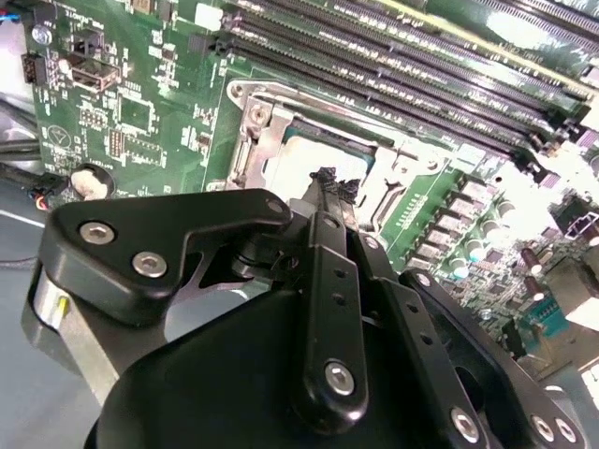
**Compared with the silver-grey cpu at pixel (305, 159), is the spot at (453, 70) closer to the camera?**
Yes.

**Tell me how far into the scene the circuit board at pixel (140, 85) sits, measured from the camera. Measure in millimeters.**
168 millimeters.

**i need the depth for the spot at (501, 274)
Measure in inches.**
8.1 inches.

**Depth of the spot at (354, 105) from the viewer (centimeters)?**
15.8 centimeters.

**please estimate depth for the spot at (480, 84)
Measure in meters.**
0.145 meters.

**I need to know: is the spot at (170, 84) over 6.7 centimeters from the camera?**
Yes.

